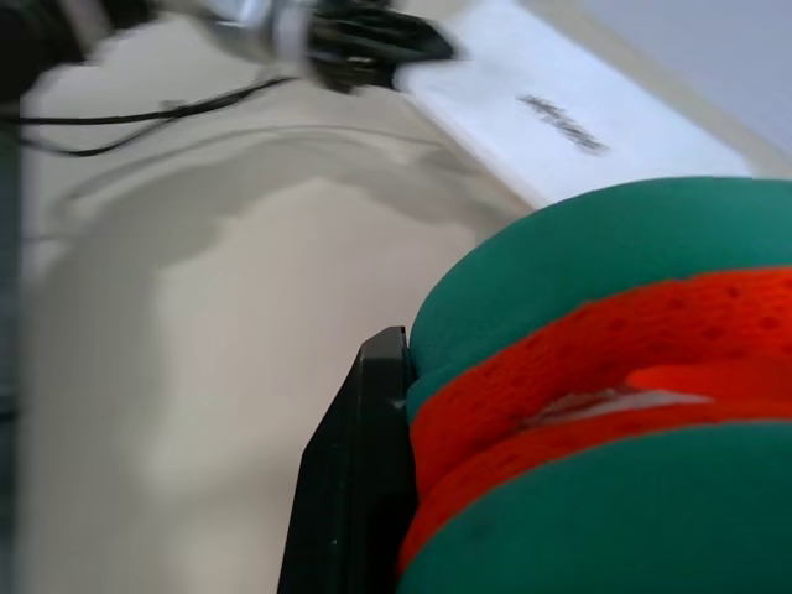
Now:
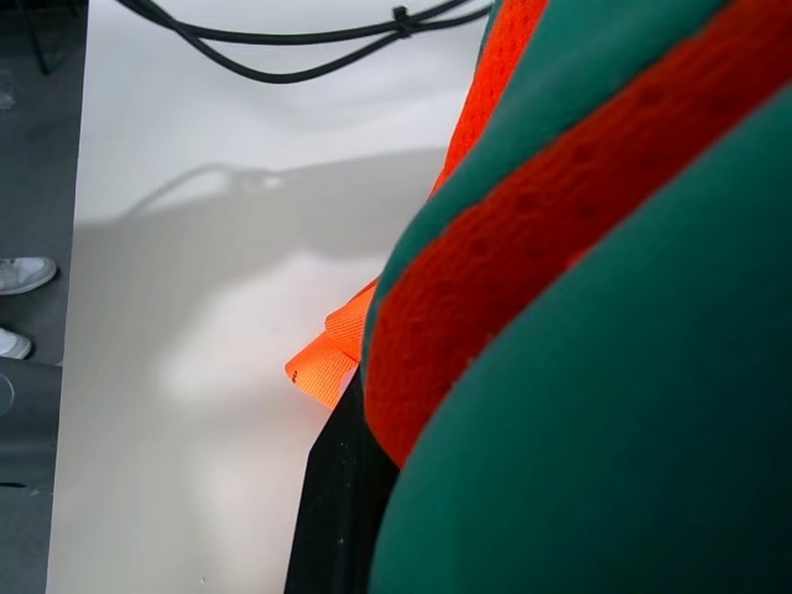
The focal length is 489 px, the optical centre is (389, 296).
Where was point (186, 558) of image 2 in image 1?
out of view
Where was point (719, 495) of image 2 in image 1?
out of view
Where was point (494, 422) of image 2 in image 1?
out of view
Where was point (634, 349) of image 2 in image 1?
out of view
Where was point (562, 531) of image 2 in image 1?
out of view
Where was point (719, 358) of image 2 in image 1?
out of view
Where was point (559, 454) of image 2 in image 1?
out of view
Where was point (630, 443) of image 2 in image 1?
out of view
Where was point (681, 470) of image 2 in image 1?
out of view
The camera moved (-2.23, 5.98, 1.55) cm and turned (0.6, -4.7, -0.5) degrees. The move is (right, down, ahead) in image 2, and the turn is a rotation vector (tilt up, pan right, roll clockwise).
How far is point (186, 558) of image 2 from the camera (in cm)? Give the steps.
Match in image 1: out of view, so can't triangulate
Estimated depth ≈ 21.4 cm
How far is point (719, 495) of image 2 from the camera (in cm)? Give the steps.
Match in image 1: out of view, so can't triangulate
Estimated depth ≈ 5.4 cm
